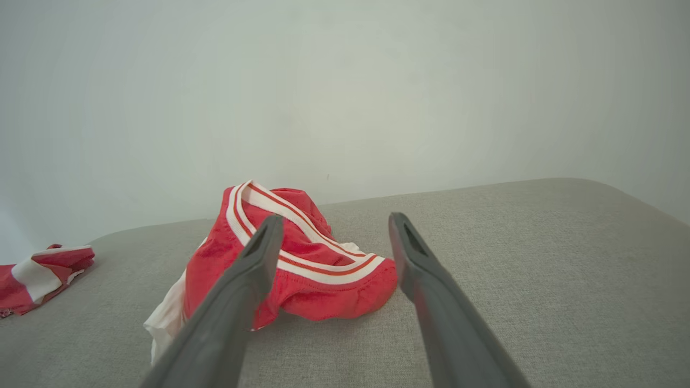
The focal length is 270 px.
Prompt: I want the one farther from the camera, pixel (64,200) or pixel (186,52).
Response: pixel (64,200)

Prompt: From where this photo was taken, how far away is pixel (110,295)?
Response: ~33.8 cm

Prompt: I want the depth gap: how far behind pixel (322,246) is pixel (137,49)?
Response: ~35.8 cm

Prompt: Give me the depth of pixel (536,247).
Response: ~28.4 cm

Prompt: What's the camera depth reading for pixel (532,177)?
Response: ~60.1 cm

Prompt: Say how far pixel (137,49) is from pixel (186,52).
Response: ~12.6 cm

